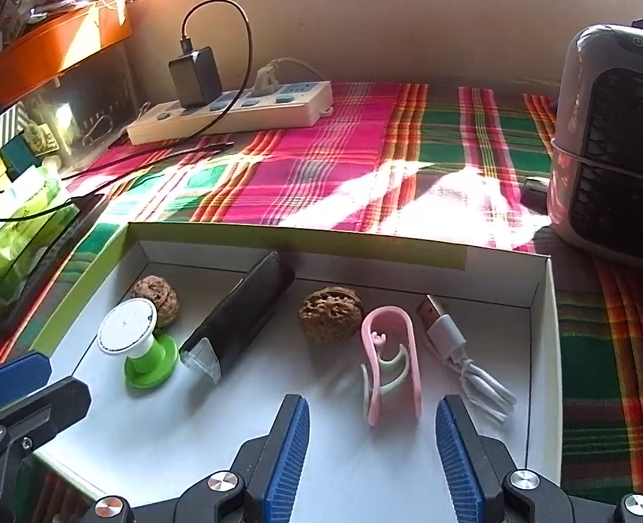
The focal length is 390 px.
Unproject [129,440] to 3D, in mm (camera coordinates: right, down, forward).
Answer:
(-94, 81, 158)

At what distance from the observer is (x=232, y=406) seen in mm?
164

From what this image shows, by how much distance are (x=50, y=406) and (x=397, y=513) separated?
0.452 ft

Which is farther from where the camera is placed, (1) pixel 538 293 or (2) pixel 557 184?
(2) pixel 557 184

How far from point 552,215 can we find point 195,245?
0.689 feet

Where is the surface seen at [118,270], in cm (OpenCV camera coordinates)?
(-12.9, 0.2, 22.7)

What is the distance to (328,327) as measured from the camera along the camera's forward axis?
0.538 feet

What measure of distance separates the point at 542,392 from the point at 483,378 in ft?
0.085

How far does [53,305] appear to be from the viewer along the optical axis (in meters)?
0.249

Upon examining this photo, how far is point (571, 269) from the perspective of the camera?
188 mm

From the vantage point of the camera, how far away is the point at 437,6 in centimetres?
39.0

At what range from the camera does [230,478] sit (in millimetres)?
76

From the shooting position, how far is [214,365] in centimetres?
16.0

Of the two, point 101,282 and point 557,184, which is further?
point 101,282

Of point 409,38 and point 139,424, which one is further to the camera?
point 409,38

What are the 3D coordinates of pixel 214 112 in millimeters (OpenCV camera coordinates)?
(-119, -163, 398)

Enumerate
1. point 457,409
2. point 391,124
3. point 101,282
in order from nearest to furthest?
point 457,409, point 101,282, point 391,124

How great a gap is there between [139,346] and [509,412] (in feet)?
0.547

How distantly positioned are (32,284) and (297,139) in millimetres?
266

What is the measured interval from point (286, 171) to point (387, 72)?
261 millimetres

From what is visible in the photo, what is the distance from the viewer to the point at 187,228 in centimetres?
21.6

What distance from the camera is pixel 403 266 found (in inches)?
7.16

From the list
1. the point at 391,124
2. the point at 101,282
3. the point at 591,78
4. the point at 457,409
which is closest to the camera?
the point at 457,409
